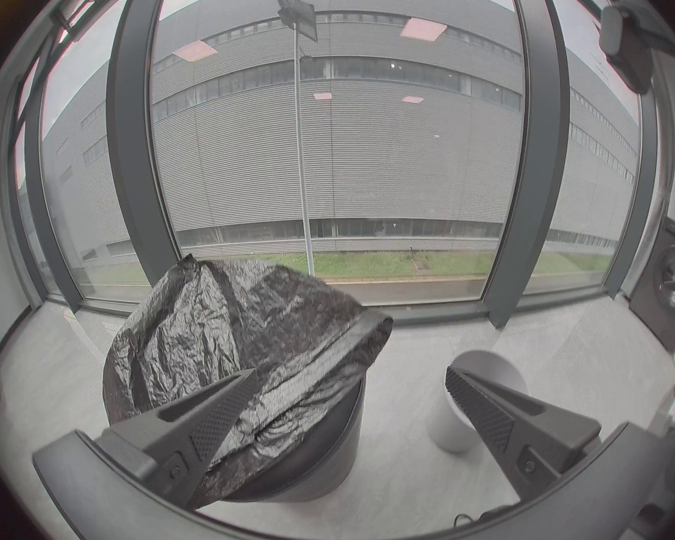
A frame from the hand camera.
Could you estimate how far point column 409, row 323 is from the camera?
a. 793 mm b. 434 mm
a
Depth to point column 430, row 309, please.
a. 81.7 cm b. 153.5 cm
a
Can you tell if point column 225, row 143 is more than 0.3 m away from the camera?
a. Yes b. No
a
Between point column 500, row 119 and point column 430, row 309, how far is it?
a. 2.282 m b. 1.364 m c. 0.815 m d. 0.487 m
c
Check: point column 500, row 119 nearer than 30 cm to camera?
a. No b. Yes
a
